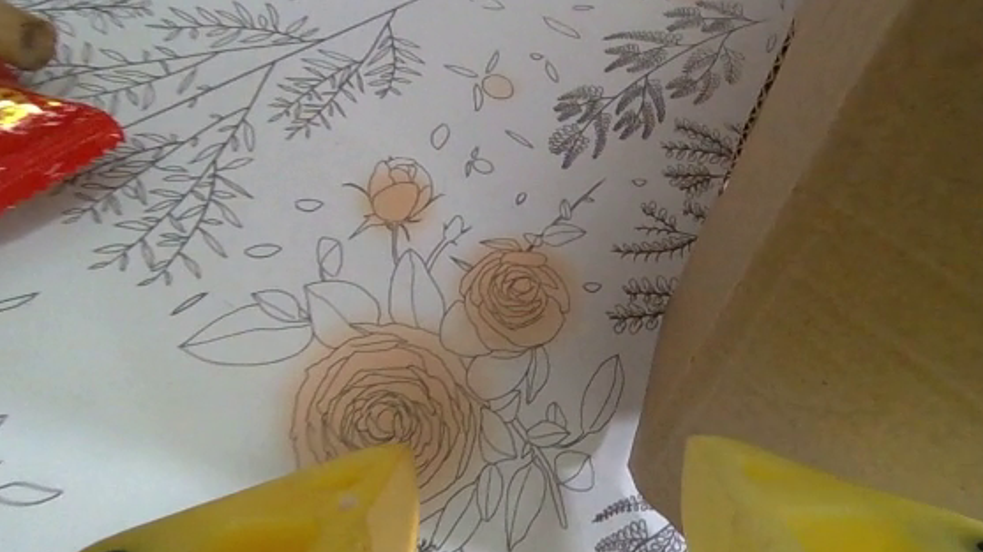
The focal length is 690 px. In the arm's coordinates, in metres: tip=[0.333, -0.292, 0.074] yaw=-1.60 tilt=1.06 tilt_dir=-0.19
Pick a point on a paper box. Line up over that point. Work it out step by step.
Paper box: at (883, 314)
Going straight down, the gripper lands at: (480, 539)
Gap right in the picture: about 0.028 m
Gap up in the picture: about 0.010 m
Picture right, in the arm's axes = (cos(yaw), sin(yaw)) = (cos(-1.60), sin(-1.60)) = (-0.029, -1.000)
Picture up, in the arm's axes = (-sin(yaw), cos(yaw)) = (1.000, -0.029)
Move = gap right * picture right + gap up * picture up = 0.028 * (-0.029, -1.000) + 0.010 * (1.000, -0.029) = (0.009, -0.028) m
Target = tip + move = (0.333, -0.292) + (0.009, -0.028) = (0.342, -0.320) m
Length of the move = sqrt(0.009^2 + (-0.028)^2) = 0.029 m
Lined up to begin with (within 0.02 m)? 0.029 >= 0.02, so no
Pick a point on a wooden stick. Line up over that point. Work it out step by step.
Wooden stick: at (6, 32)
Going straight down, the gripper lands at: (480, 539)
Gap right in the picture: about -0.107 m
Gap up in the picture: about 0.088 m
Picture right, in the arm's axes = (cos(yaw), sin(yaw)) = (cos(-1.60), sin(-1.60)) = (-0.029, -1.000)
Picture up, in the arm's axes = (-sin(yaw), cos(yaw)) = (1.000, -0.029)
Move = gap right * picture right + gap up * picture up = -0.107 * (-0.029, -1.000) + 0.088 * (1.000, -0.029) = (0.091, 0.104) m
Target = tip + move = (0.333, -0.292) + (0.091, 0.104) = (0.424, -0.188) m
Length of the move = sqrt(0.091^2 + 0.104^2) = 0.138 m
Lined up to begin with (within 0.02 m)? 0.138 >= 0.02, so no
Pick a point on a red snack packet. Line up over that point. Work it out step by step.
Red snack packet: at (29, 138)
Going straight down, the gripper lands at: (480, 539)
Gap right in the picture: about -0.098 m
Gap up in the picture: about 0.067 m
Picture right, in the arm's axes = (cos(yaw), sin(yaw)) = (cos(-1.60), sin(-1.60)) = (-0.029, -1.000)
Picture up, in the arm's axes = (-sin(yaw), cos(yaw)) = (1.000, -0.029)
Move = gap right * picture right + gap up * picture up = -0.098 * (-0.029, -1.000) + 0.067 * (1.000, -0.029) = (0.070, 0.096) m
Target = tip + move = (0.333, -0.292) + (0.070, 0.096) = (0.403, -0.196) m
Length of the move = sqrt(0.070^2 + 0.096^2) = 0.119 m
Lined up to begin with (within 0.02 m)? 0.119 >= 0.02, so no
